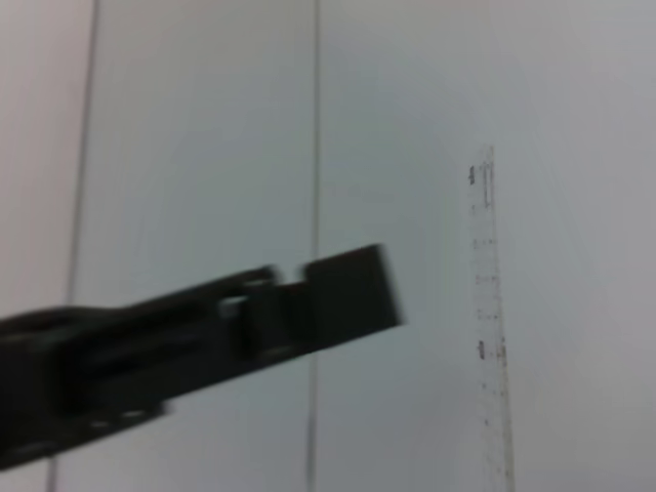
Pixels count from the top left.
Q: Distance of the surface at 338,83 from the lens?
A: The surface at 338,83 lies at roughly 54.0cm from the camera.
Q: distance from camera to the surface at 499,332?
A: The photo places the surface at 499,332 at a depth of 41.8cm.
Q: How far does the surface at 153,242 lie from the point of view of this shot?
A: Measured from the camera, the surface at 153,242 is 67.3cm away.
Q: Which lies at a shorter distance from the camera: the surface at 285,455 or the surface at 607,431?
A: Between the surface at 285,455 and the surface at 607,431, the one that comes first in depth is the surface at 607,431.
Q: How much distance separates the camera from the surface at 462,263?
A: Measured from the camera, the surface at 462,263 is 44.2cm away.
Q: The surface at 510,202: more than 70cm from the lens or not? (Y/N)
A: N
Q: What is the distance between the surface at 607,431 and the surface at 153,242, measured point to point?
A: The surface at 153,242 lies at a distance from the surface at 607,431 of about 48.2cm.
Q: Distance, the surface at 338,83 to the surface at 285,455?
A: The distance from the surface at 338,83 to the surface at 285,455 is 31.9cm.
